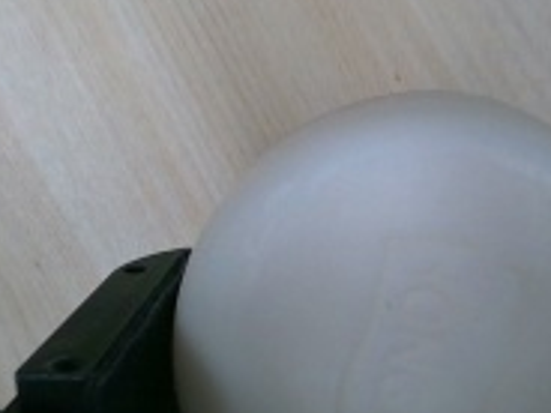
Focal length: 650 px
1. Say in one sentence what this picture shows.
A pale, rounded object with faint raised lettering is seen close up beside a black part, with a light wood-grain surface behind them.
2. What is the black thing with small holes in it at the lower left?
It looks like part of your gripper.
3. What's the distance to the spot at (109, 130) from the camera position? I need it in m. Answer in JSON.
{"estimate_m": 0.155}
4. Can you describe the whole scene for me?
A smooth, greyish-white object with a rounded edge fills much of the lower right, and faint raised markings can be seen on it. A black piece with small holes, probably part of my gripper, is next to it at the lower left. Behind them is a light surface with a wood grain.
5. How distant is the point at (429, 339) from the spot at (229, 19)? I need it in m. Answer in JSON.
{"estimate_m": 0.103}
